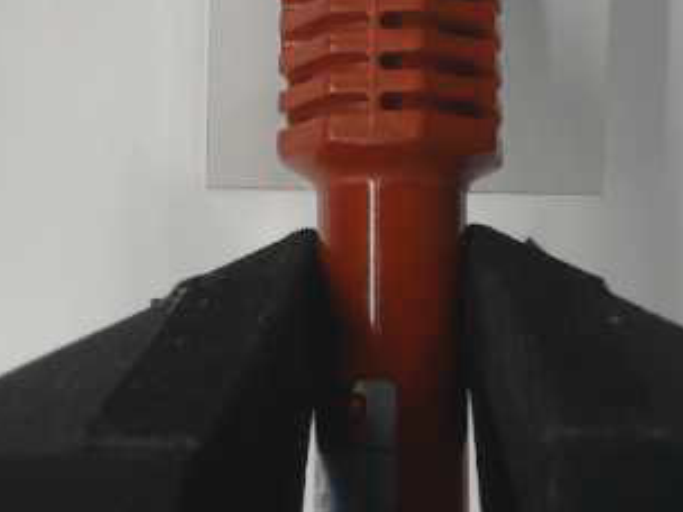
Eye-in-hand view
What is the direct line distance between the point at [668, 142] and the point at [192, 14]?
(A) 3.2 cm (B) 12.0 cm (C) 5.0 cm (D) 7.7 cm
Answer: (D) 7.7 cm
How far is the point at [207, 306] to the point at [383, 196]?
(A) 15.8 cm (B) 7.5 cm (C) 3.5 cm
Answer: (C) 3.5 cm
How much distance separates the camera from the point at [41, 19]?
(A) 22.5 cm (B) 13.7 cm
Answer: (A) 22.5 cm
Need to know the nearer one: the point at [207, 306] or the point at [192, 14].
(A) the point at [207, 306] (B) the point at [192, 14]
Answer: (A) the point at [207, 306]
